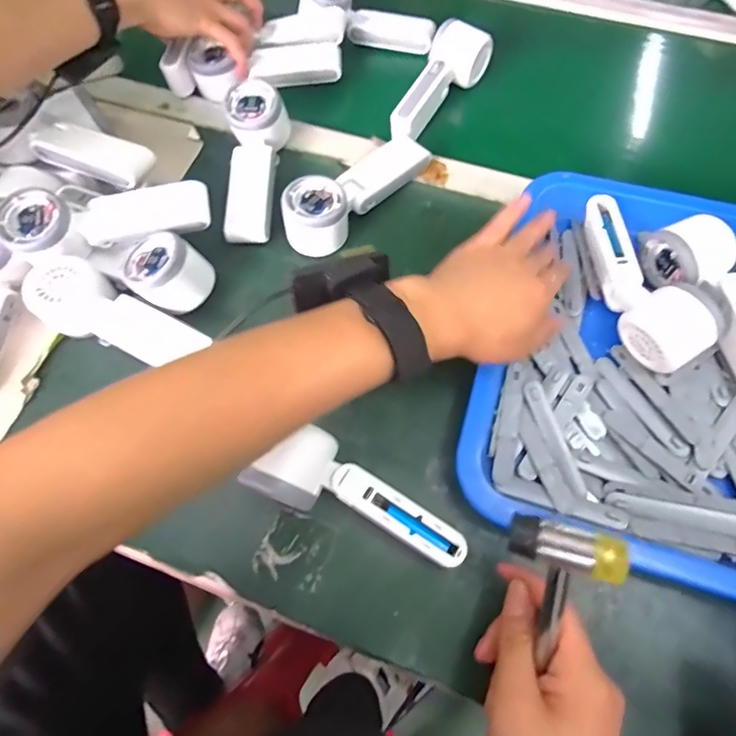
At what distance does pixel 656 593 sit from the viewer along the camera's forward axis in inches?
13.72

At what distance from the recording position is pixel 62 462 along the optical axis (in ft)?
0.692

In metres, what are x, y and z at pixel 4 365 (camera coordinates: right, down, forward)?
(-0.328, -0.005, 0.459)

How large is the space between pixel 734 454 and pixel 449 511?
0.223m

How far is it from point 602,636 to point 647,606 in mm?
39

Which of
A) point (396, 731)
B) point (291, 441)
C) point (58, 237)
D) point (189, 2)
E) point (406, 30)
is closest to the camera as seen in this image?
point (291, 441)

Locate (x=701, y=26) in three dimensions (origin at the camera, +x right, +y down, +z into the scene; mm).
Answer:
(446, -457, 586)

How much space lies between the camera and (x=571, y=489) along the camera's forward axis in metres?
0.361

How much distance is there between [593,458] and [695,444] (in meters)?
0.079

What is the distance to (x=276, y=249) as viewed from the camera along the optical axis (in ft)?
1.592

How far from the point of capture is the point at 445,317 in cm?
29.7

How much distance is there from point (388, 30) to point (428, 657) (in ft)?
2.156

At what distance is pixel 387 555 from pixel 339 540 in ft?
0.124

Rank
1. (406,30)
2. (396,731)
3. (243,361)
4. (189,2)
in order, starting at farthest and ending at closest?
(396,731), (406,30), (189,2), (243,361)

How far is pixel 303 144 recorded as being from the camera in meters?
0.528

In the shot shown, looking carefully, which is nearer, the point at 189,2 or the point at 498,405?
the point at 498,405

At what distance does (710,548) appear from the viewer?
0.338m

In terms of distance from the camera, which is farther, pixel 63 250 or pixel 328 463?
pixel 63 250

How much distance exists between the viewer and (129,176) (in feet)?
1.534

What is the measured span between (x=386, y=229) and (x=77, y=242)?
28.2cm

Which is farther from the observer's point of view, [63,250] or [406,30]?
[406,30]

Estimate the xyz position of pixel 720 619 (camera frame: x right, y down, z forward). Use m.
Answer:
(0.245, 0.172, 0.342)

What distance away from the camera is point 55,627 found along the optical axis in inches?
22.65
